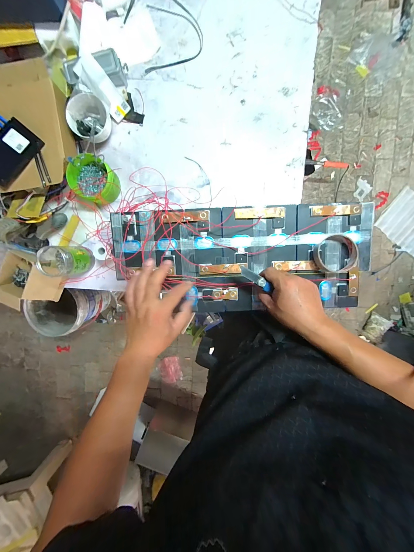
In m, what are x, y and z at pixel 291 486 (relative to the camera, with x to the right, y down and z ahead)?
(0.080, 0.199, 0.190)

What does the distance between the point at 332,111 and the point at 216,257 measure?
148.9 centimetres

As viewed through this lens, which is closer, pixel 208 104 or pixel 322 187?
pixel 208 104

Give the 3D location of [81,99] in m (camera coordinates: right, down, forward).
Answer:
(-0.344, -0.485, 0.551)

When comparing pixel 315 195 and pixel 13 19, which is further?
pixel 315 195

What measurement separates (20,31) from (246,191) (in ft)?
2.370

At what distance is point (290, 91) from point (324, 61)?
1080 millimetres

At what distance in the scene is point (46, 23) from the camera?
51.9cm

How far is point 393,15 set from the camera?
118.8 cm

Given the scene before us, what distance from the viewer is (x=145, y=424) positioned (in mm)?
1369

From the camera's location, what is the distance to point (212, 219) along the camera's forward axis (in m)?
0.430

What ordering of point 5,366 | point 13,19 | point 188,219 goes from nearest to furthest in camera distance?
point 188,219, point 13,19, point 5,366

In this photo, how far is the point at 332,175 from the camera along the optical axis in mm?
1293

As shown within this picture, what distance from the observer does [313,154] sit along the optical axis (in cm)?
126.9

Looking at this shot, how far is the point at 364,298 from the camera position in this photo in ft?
4.520

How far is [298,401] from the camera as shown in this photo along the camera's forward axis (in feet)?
0.854

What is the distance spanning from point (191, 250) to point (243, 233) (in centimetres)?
11.7

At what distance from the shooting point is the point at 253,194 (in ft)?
2.051

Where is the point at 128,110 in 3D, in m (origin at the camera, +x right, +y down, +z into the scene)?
(-0.233, -0.490, 0.597)

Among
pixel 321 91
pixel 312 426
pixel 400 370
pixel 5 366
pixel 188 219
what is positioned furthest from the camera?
pixel 5 366

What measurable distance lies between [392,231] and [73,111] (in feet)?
5.751

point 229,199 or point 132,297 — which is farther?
point 229,199

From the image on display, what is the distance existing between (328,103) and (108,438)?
1.861m
